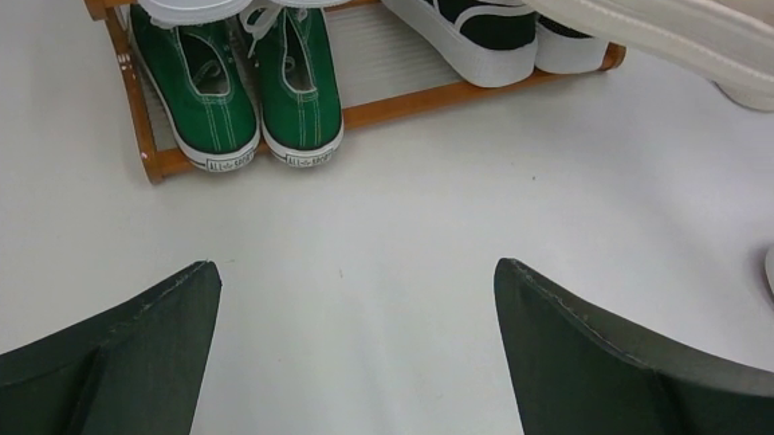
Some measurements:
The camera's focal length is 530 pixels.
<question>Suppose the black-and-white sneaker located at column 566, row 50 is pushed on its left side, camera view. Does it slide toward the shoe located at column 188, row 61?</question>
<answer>no</answer>
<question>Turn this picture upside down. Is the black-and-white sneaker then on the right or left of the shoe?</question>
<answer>left</answer>
